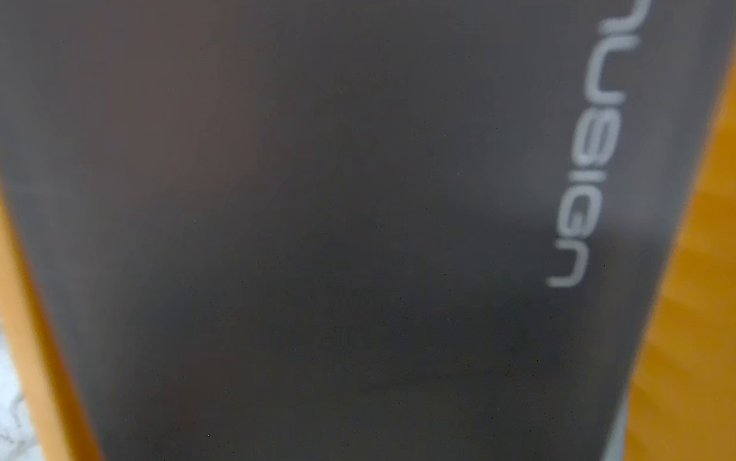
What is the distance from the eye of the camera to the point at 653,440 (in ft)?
0.418

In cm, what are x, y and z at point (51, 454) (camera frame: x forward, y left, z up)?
(7.0, 5.8, -3.8)

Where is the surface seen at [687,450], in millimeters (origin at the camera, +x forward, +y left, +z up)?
(118, -89, -57)

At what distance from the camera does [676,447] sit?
12.0cm

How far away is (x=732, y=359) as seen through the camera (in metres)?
0.106

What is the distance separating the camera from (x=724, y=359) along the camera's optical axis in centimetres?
10.7

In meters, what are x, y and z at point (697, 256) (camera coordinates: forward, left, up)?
(0.113, -0.088, -0.006)

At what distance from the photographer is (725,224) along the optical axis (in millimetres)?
106

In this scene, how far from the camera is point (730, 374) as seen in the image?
0.106m

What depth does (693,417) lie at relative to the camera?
0.379 feet

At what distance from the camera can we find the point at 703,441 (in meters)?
0.113

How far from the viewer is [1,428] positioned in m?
0.144
